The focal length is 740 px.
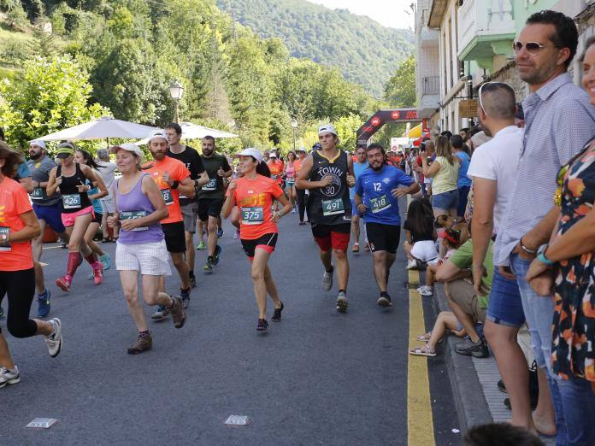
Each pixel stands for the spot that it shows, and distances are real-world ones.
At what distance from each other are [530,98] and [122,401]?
3.29m

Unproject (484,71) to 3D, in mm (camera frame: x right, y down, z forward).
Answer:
(5778, -4696, 22984)

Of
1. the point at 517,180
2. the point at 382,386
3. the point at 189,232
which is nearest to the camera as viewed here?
the point at 517,180

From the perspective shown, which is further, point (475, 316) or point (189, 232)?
point (189, 232)

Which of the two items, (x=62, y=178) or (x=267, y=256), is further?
(x=62, y=178)

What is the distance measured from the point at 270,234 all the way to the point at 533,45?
14.4 ft

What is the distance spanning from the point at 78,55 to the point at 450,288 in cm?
6544

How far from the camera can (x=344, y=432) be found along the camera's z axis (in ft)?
14.3

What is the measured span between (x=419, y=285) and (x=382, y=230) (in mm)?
1329

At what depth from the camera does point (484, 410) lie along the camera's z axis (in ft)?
14.0

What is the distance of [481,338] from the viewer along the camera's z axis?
5.57 meters

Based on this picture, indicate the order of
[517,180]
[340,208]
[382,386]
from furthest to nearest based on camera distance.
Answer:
1. [340,208]
2. [382,386]
3. [517,180]

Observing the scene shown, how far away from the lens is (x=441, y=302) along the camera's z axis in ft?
24.6

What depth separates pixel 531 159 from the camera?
3208 millimetres

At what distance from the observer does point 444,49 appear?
3517cm

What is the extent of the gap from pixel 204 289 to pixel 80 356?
3.19 meters

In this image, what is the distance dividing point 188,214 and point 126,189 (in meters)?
3.28

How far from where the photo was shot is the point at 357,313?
775 centimetres

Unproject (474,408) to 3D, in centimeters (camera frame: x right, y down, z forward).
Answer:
(103, 108, 431)

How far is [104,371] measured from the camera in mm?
5756

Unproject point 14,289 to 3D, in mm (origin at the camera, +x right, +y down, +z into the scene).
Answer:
(-2127, 499, 5511)

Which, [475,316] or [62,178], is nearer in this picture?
[475,316]

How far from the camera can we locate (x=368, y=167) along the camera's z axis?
8882mm
